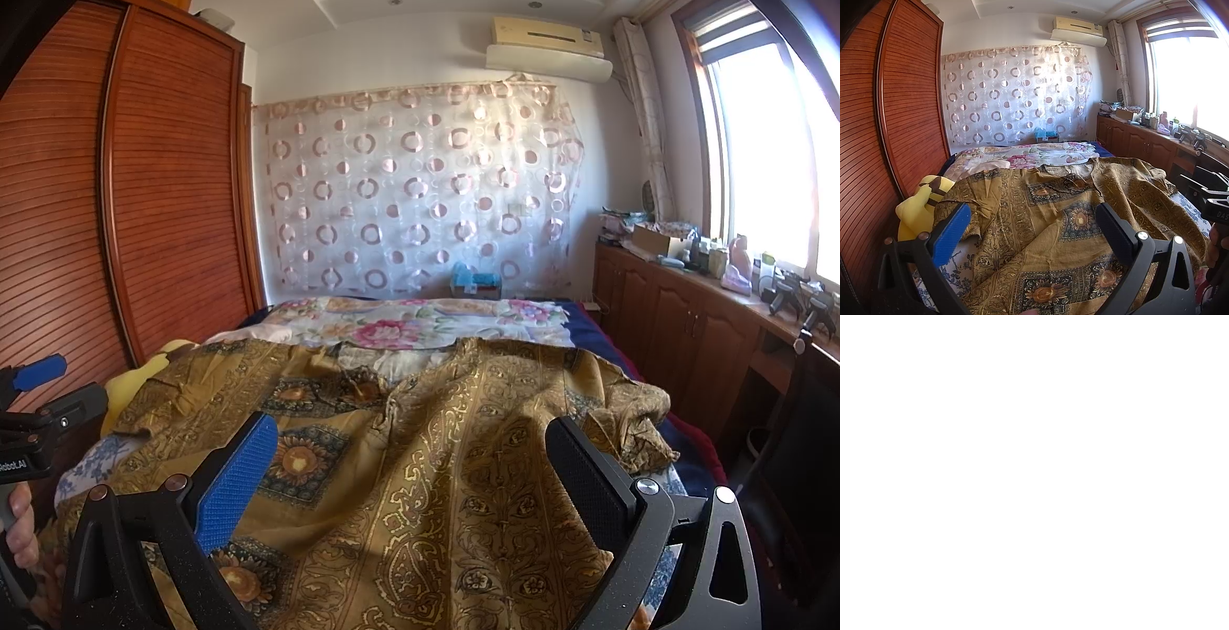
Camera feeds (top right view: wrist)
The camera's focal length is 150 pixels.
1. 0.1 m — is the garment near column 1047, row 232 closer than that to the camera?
No.
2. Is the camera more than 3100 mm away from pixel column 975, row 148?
No.
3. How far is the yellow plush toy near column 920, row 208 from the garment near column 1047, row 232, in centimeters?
43.4
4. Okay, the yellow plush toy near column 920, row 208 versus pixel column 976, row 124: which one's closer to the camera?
yellow plush toy near column 920, row 208
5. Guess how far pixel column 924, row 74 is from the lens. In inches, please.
28.4
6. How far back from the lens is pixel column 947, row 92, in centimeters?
175.1
